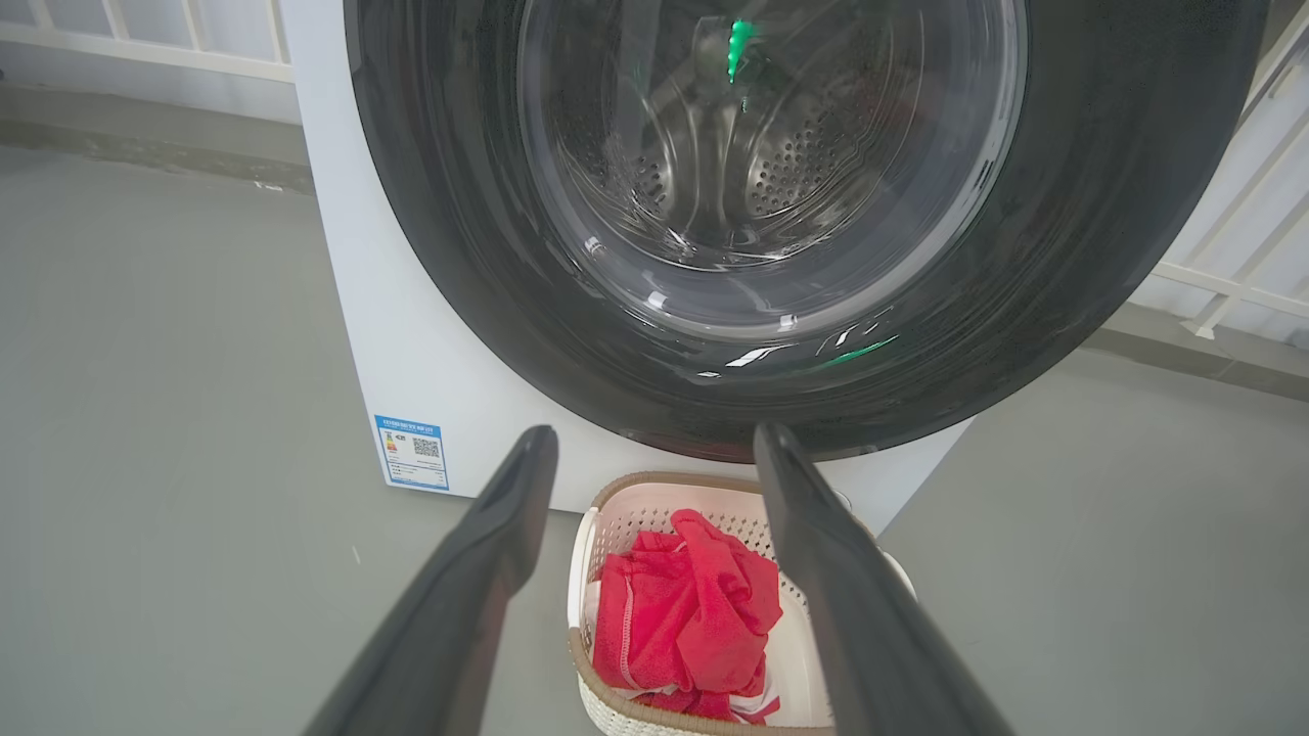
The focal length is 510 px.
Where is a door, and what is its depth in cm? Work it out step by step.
Location: (1075, 256)
Edge pixels: (403, 231), (1178, 231)
Apparent size = 1178 - 403 = 775 px
Physical size ≈ 50.3 cm
Distance from the camera = focal length × physical size / apparent size = 510 × 50.3 / 775 = 33.1 cm
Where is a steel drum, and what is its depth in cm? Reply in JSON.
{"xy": [736, 154], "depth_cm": 41.8}
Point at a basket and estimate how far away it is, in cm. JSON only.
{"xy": [623, 511], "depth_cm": 52.4}
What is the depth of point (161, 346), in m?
0.728
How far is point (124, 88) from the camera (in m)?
1.112
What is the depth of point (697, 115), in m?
0.402
